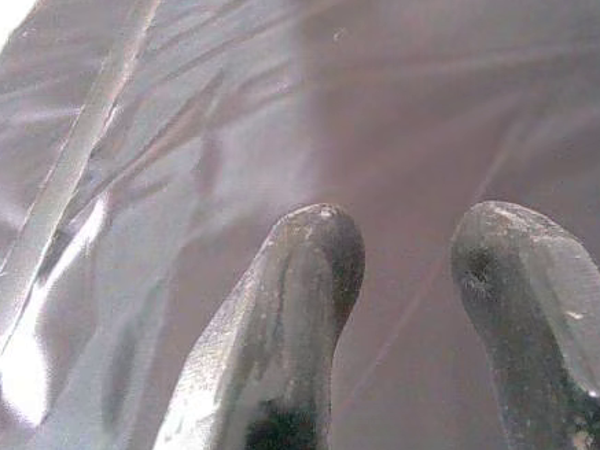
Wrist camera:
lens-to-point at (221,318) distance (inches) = 3
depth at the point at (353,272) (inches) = 4
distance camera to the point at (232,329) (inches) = 3
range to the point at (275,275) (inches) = 3
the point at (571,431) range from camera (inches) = 2
